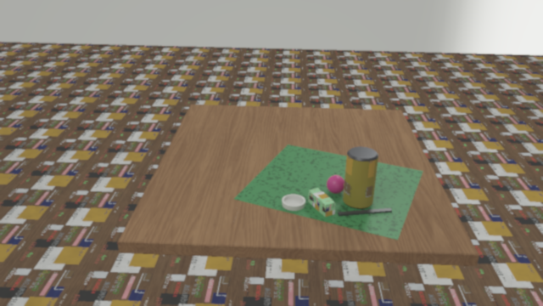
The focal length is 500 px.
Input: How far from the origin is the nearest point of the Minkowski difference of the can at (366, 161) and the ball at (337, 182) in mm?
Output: ~7 mm
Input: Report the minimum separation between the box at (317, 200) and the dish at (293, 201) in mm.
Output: ~10 mm
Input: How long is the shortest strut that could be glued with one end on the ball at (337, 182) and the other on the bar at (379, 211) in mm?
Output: ~68 mm
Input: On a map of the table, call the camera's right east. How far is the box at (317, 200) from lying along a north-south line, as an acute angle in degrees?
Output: ~27 deg
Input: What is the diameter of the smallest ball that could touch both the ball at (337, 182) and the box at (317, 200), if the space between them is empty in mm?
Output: ~33 mm
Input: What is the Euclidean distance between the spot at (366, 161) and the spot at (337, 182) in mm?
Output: ~110 mm
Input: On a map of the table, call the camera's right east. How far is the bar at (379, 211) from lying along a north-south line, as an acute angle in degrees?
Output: ~81 deg
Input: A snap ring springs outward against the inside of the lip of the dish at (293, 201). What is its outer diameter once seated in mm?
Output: ~44 mm
